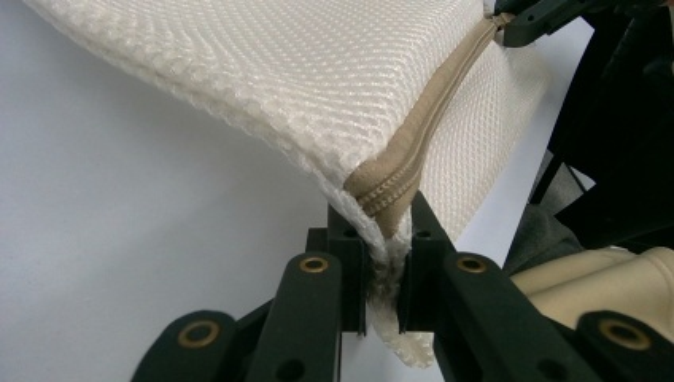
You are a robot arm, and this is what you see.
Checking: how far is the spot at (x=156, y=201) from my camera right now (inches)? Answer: 4.2
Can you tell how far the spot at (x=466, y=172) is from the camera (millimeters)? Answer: 168
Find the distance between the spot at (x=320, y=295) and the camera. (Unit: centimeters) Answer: 6.1
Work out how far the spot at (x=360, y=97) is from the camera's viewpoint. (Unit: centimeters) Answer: 9.6
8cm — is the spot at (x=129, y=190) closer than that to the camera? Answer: No.
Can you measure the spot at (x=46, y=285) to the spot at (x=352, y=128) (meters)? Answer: 0.087
